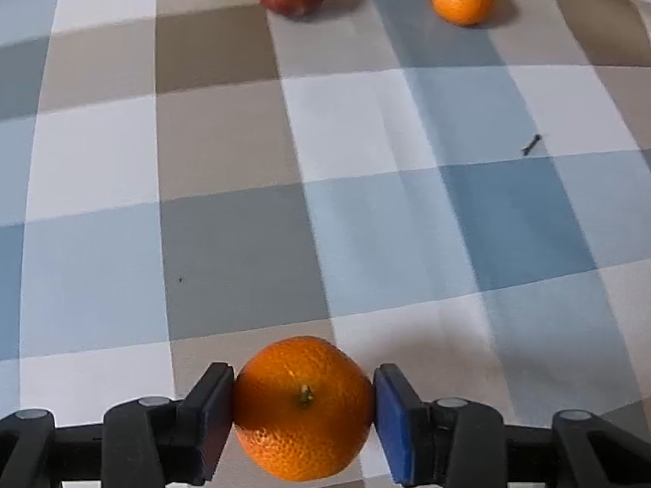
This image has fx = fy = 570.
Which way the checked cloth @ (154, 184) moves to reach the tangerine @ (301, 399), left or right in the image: right.
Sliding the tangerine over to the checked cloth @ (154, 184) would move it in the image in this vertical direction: up.
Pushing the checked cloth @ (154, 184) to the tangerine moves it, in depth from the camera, closer
